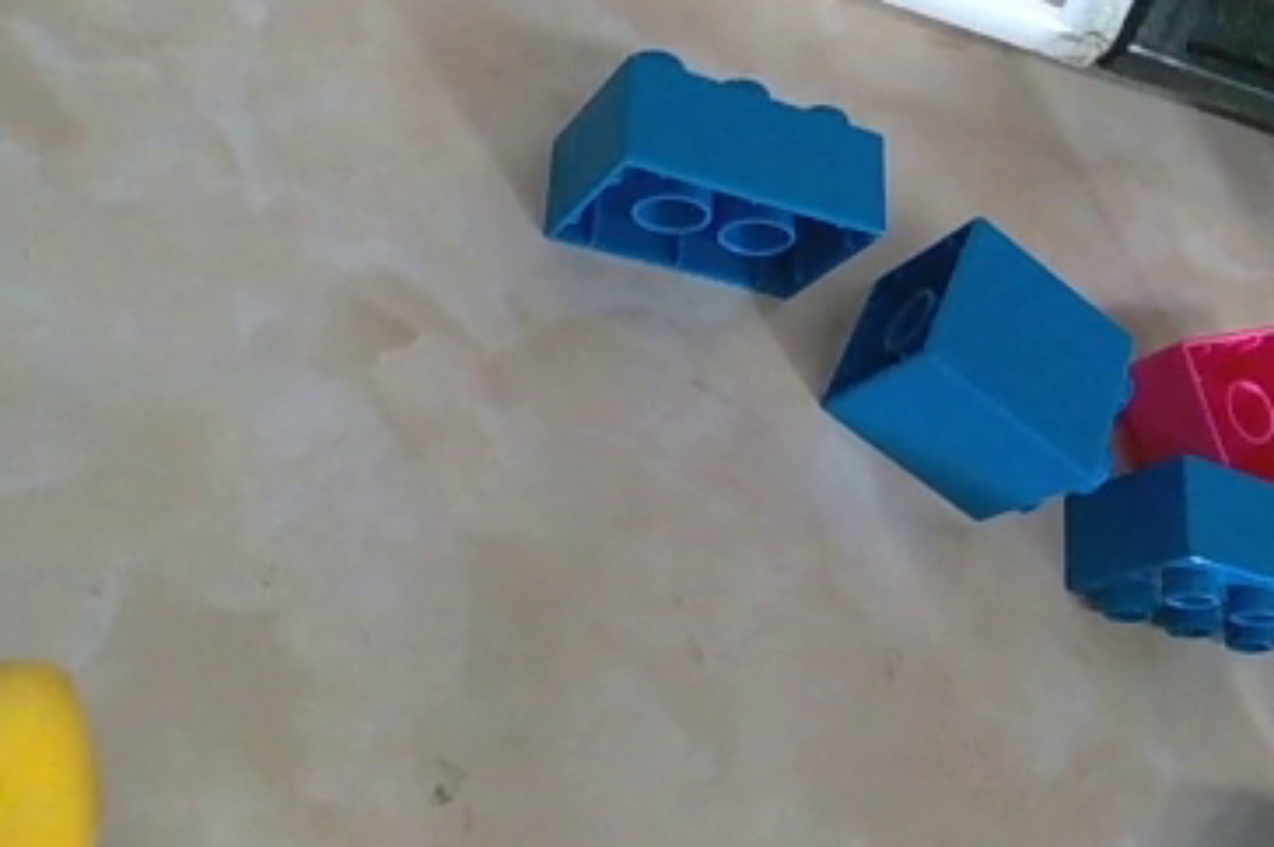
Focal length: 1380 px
Moving the blue brick at (978, 372) the greatest distance sideways to touch a side border, which border, right or left, would it touch?
left
If objects are stored in an array ordered by image column, with index 0 at the left, which gets index 0: the pink brick at (1219, 397) or the blue brick at (978, 372)?
the blue brick
With x increasing toward the image's left edge, which of the blue lego at (691, 176) or the pink brick at (1219, 397) has the larger x?
the blue lego
